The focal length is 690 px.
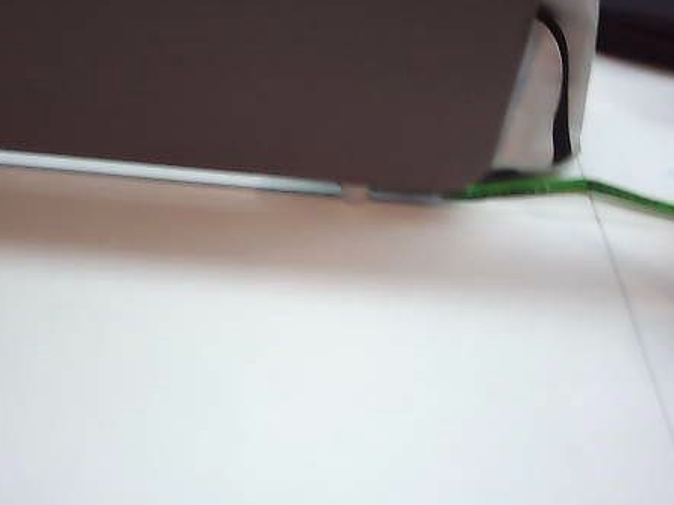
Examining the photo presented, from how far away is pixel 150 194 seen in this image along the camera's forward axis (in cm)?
56.5

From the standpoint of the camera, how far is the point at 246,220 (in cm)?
54.7

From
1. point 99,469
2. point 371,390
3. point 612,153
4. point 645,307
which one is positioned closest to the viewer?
point 99,469

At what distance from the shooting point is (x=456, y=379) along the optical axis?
439mm

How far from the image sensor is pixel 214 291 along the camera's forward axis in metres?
0.48

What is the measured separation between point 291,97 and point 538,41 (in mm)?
196

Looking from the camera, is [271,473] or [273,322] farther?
[273,322]

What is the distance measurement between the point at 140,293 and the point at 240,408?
12.4 cm

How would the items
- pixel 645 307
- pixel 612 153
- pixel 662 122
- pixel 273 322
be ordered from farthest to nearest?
1. pixel 662 122
2. pixel 612 153
3. pixel 645 307
4. pixel 273 322

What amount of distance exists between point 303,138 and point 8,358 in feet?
0.85

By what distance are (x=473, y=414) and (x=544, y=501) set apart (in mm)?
63

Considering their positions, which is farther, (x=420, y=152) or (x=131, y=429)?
(x=420, y=152)

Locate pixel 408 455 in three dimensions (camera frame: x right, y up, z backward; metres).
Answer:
(0.041, -0.116, -0.393)

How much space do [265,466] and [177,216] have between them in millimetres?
239

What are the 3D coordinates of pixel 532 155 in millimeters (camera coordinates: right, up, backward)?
(163, 81, -591)

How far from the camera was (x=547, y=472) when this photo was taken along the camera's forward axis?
393 mm

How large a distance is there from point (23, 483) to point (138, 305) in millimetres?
142

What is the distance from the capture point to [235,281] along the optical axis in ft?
1.62

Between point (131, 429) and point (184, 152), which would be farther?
point (184, 152)

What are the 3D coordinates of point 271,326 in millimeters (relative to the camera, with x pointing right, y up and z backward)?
(-44, -50, -462)

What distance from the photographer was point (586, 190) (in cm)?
60.9

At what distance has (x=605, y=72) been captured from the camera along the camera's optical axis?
0.80 m

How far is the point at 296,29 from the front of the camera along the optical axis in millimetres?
469
